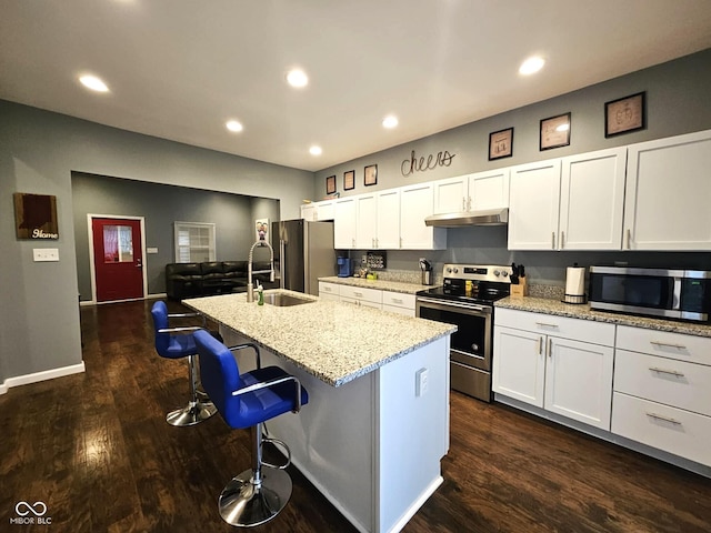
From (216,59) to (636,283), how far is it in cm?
325

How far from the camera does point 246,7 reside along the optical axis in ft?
5.33

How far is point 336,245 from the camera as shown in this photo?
174 inches

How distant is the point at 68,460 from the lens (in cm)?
188

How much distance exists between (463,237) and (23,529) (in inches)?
145

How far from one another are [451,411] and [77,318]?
3.89 m

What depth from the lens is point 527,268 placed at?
281cm

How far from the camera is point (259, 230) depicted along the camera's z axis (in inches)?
296

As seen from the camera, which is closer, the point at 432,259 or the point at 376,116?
the point at 376,116

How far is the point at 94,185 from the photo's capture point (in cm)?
645

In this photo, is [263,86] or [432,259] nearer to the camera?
[263,86]

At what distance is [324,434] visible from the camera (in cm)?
157

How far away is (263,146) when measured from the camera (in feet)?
12.5

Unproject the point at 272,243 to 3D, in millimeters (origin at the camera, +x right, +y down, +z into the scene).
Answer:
(-1339, -369, 4801)

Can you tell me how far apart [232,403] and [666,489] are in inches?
93.8

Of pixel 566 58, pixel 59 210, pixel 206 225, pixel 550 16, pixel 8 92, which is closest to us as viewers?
pixel 550 16

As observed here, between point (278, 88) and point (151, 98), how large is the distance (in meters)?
1.17

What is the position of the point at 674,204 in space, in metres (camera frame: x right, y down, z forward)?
(2.06, -0.40, 1.92)

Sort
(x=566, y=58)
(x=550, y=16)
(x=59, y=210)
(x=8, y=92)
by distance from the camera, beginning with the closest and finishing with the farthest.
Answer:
1. (x=550, y=16)
2. (x=566, y=58)
3. (x=8, y=92)
4. (x=59, y=210)

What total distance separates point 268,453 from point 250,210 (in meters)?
7.87

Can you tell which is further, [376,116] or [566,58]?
[376,116]

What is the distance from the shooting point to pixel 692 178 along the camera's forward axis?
72.9 inches

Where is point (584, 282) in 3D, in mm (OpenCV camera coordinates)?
(1868, 131, 2416)
